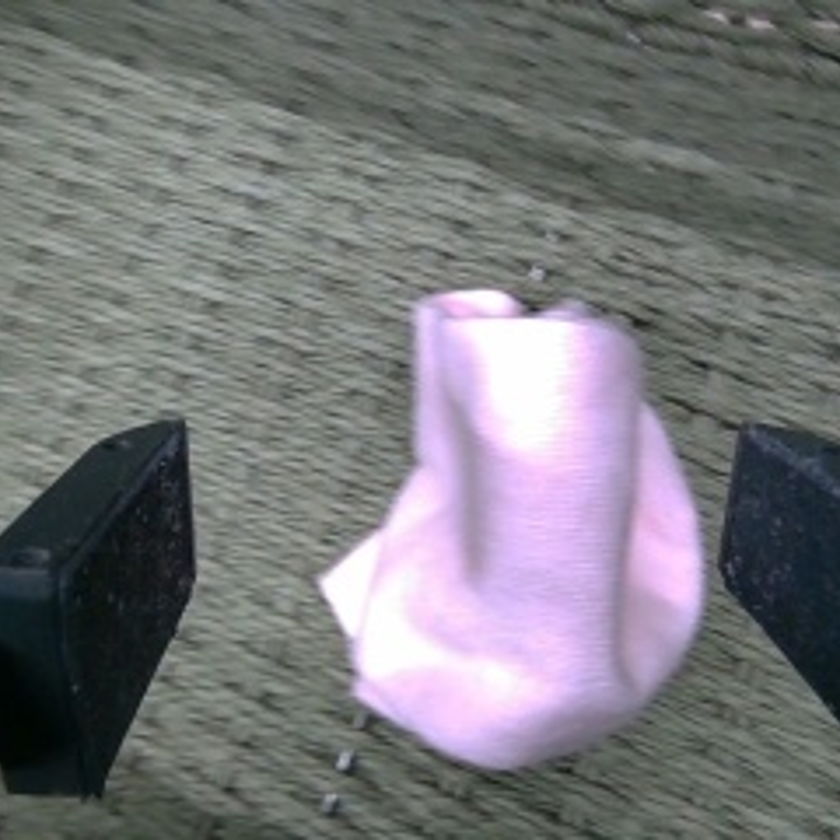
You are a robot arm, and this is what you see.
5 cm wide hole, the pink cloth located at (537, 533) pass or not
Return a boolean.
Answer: False
